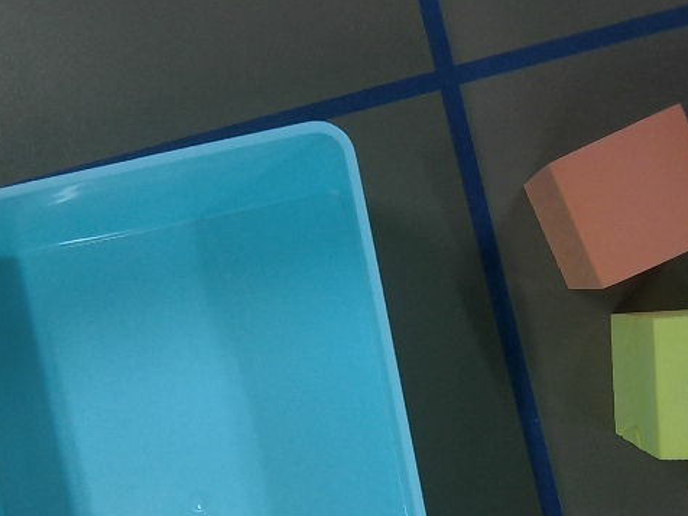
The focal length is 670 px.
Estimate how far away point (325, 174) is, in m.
0.31
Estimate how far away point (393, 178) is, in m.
0.35
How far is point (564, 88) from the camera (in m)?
0.34
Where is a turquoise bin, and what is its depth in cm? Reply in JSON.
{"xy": [155, 458], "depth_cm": 36.2}
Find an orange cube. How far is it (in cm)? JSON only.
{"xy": [630, 200], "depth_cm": 29.3}
